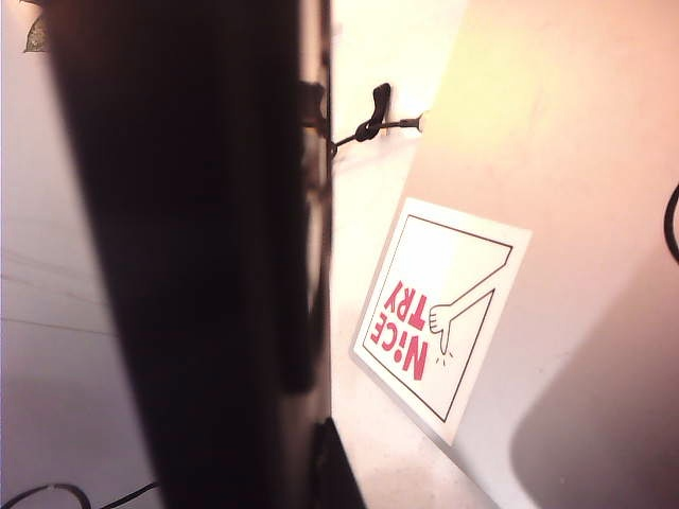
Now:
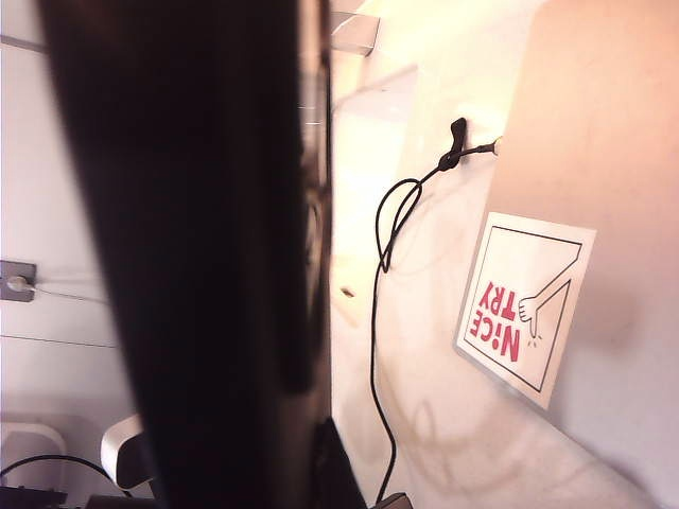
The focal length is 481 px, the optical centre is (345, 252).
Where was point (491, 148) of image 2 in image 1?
[416, 124]
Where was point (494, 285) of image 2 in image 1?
[404, 286]
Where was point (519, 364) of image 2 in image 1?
[423, 384]
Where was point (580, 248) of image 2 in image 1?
[510, 252]
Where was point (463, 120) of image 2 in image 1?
[387, 86]
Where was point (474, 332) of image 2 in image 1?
[375, 338]
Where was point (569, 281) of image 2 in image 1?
[493, 290]
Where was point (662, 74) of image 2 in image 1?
[634, 44]
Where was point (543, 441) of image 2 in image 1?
[441, 475]
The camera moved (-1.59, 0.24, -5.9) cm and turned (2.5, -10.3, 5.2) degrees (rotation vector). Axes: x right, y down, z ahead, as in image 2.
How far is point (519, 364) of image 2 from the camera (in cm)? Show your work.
Same point in image 1: (423, 384)
Lens distortion: small
With the camera's turn undone = (423, 384) rotated by (-2.5, 10.3, -5.2) degrees = (531, 402)
Parallax in y = 402 - 364 = 38 px
Pixels from centre = 402 - 252 = 150 px
Depth = (focal length * move down - pixels from centre * move ahead) / parallax = (481 * 0.24 - 150 * (-5.9)) / 38 = (115.44 - (-885)) / 38 = 1000.44 / 38 = 26.3 cm
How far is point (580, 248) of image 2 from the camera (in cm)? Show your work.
Same point in image 1: (510, 252)
Lens distortion: small
With the camera's turn undone = (510, 252) rotated by (-2.5, 10.3, -5.2) degrees = (614, 254)
Parallax in x = 614 - 580 = 34 px
Pixels from centre = 614 - 345 = 269 px
Depth = (focal length * move right - pixels from centre * move ahead) / parallax = (481 * (-1.59) - 269 * (-5.9)) / 34 = (-764.79 - (-1587.1)) / 34 = 822.31 / 34 = 24.2 cm
